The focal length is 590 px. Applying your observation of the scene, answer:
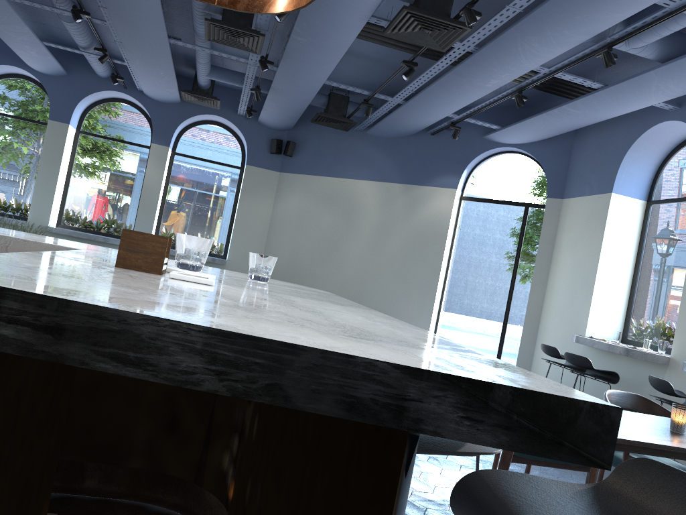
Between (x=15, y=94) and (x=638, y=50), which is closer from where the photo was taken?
(x=638, y=50)

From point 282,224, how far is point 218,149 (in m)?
1.85

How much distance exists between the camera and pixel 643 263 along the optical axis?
6842mm

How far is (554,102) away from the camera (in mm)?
7784

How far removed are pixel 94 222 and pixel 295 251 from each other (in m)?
3.51

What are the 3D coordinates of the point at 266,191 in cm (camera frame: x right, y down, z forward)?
(-134, -115, 1034)

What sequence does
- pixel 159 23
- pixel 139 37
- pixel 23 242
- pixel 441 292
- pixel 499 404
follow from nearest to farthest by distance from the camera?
1. pixel 499 404
2. pixel 23 242
3. pixel 159 23
4. pixel 139 37
5. pixel 441 292

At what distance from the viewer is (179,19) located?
24.4ft

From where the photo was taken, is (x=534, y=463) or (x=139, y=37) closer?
(x=534, y=463)

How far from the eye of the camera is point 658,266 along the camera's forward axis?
6.61 meters

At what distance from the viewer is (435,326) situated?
8.71 metres

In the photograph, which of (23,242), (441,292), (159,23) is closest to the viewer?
(23,242)

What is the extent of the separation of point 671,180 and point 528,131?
5.80ft

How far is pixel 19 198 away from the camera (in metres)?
9.94

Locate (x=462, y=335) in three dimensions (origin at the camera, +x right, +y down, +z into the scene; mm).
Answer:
(1714, 1119, 8515)

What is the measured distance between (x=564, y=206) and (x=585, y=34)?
3.37 meters

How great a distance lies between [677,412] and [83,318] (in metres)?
2.73

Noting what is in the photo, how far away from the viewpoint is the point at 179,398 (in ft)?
8.82

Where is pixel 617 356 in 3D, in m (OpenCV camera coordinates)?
(2.88, 1.04, 6.25)

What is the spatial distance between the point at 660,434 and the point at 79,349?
2.64 m

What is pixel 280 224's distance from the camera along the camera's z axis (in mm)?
10233

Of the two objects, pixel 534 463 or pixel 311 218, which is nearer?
pixel 534 463

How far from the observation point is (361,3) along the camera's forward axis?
4893 mm
